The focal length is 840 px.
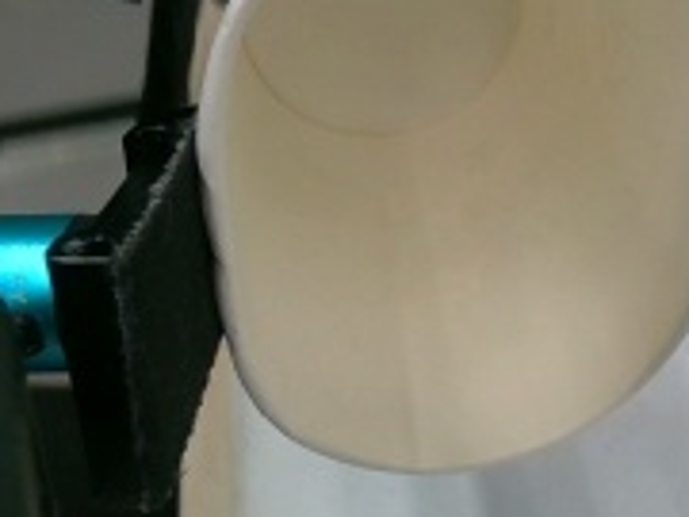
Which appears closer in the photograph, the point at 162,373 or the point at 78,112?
the point at 162,373

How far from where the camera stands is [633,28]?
0.100 meters

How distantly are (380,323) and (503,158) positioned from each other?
0.126 feet

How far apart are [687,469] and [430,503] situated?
0.059 m

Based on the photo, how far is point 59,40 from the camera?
5.873ft

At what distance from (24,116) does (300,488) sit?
60.66 inches

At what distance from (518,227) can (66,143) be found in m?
1.490

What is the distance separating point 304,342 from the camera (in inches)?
4.00

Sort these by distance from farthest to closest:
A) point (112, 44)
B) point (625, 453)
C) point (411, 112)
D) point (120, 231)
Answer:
point (112, 44) > point (625, 453) > point (411, 112) > point (120, 231)

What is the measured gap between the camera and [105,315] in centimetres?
7.2

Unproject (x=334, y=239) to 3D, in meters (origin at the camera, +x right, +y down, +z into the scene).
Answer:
(-0.001, -0.003, 0.119)

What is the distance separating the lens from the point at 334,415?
9.9cm

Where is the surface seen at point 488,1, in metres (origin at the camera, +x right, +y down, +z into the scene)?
(0.023, -0.041, 0.129)

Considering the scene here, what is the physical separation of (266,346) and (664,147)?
0.055 metres

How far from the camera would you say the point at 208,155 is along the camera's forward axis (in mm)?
86

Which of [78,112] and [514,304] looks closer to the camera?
[514,304]

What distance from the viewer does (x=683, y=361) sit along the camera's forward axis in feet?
0.676

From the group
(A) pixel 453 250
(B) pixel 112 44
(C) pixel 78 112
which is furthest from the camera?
(B) pixel 112 44

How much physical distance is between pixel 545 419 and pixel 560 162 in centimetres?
3.9

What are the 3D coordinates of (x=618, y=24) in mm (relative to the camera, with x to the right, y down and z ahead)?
(35, -30, 102)

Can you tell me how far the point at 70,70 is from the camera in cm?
169.2

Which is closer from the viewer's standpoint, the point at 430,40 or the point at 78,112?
the point at 430,40

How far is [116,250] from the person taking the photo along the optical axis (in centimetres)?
7.2
